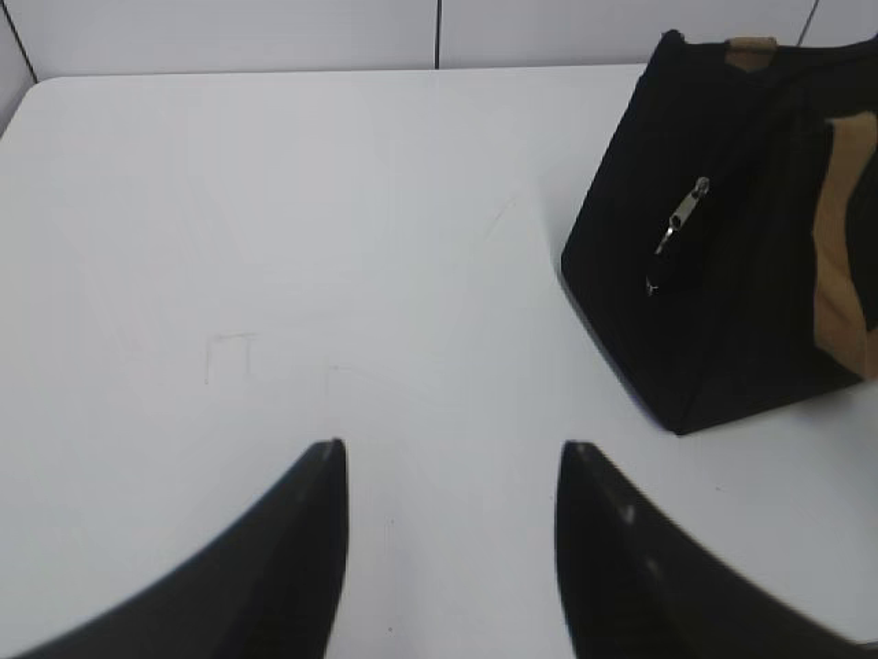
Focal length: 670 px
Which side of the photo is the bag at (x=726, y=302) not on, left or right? left
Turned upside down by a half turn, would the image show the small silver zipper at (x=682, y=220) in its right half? no
